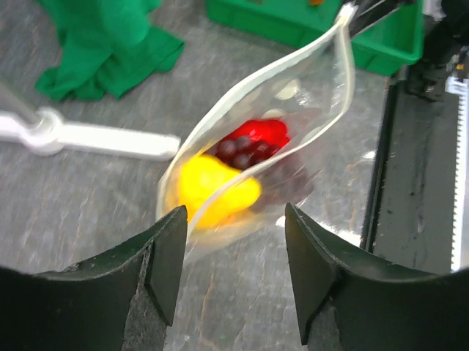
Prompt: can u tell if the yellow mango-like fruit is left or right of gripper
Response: Left.

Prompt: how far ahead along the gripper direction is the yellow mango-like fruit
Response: Around 93mm.

